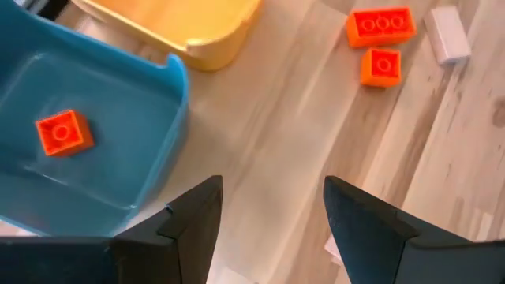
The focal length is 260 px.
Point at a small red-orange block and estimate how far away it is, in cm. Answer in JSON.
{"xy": [65, 136], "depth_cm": 22.3}
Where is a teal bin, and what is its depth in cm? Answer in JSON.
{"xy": [74, 196], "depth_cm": 23.3}
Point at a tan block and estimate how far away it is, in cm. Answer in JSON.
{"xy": [443, 20], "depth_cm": 28.2}
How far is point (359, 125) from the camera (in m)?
0.267
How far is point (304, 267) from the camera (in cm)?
23.8
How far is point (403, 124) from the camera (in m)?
0.270
